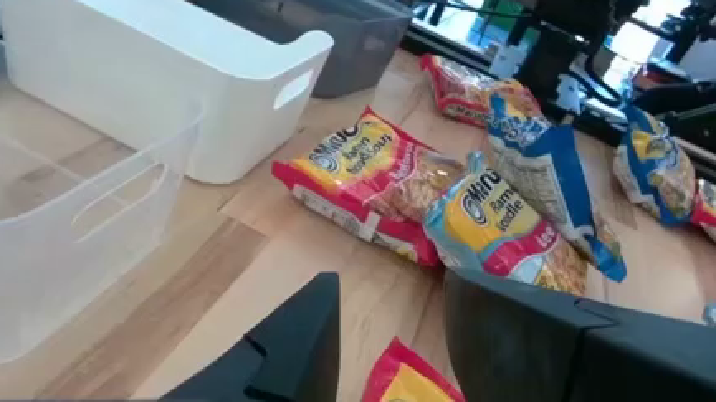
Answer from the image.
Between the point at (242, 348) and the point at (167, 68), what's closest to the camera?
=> point at (242, 348)
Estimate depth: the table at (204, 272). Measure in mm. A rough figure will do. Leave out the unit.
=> 280
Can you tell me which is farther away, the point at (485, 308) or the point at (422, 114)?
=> point at (422, 114)
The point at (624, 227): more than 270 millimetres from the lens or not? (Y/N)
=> Y
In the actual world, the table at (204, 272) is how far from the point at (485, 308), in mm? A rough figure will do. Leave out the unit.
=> 221
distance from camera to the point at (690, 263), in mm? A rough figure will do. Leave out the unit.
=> 496
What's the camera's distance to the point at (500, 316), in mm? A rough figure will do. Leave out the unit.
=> 80
